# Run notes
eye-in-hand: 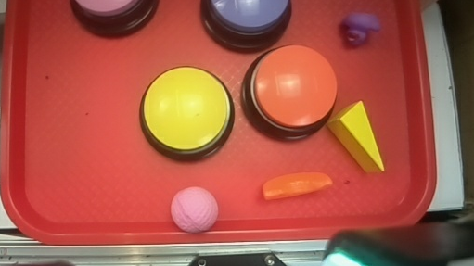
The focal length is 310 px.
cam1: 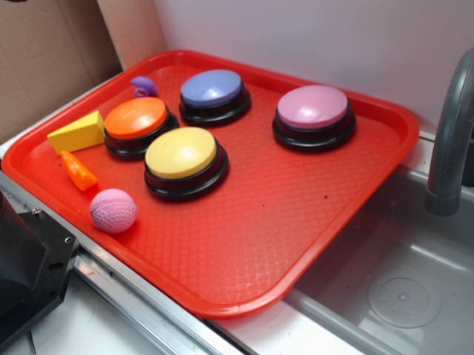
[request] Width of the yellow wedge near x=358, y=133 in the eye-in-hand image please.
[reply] That'd be about 29 mm.
